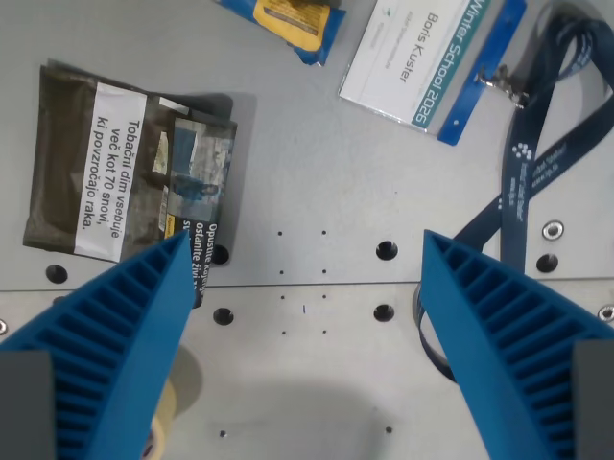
is the point at <467, 417> nearer to camera compared to the point at <61, 109>
Answer: no
Camera-to-point at <419, 190> range?
Answer: about 18.1 inches
From the camera, how far is the point at <266, 195>?
Answer: about 18.2 inches
Please report the distance between the lens and the point at <413, 367>.
Answer: about 20.9 inches
